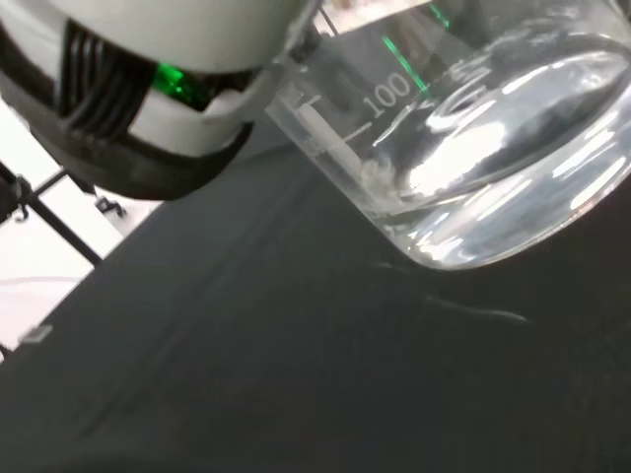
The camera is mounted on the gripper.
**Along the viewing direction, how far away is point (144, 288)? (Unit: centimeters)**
51.3cm

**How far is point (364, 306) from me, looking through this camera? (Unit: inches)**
12.8in

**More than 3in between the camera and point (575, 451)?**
Yes

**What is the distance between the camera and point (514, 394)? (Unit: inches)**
9.1in

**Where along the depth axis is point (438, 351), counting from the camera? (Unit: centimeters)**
26.9cm

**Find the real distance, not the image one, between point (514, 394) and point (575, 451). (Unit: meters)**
0.034m

